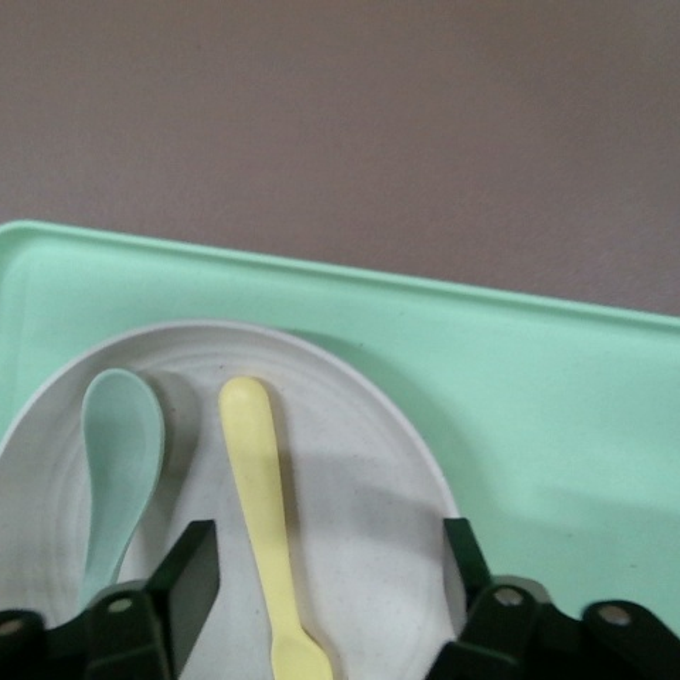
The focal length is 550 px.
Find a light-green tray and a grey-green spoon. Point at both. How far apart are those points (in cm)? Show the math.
Light-green tray: at (590, 411), depth ≈ 21.1 cm
Grey-green spoon: at (121, 475), depth ≈ 22.1 cm
Difference across the image ≈ 18.8 cm
Depth difference = 22.1 - 21.1 = 1.0 cm
Distance = sqrt(difference across the image^2 + depth difference^2) = sqrt(18.8^2 + 1.0^2) = 18.8 cm
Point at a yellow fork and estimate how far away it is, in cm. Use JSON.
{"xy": [261, 483], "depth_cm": 22.0}
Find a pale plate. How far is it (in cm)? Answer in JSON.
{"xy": [363, 468], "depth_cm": 22.1}
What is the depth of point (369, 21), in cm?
22.2
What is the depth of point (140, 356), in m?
0.220
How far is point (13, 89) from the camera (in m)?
0.248
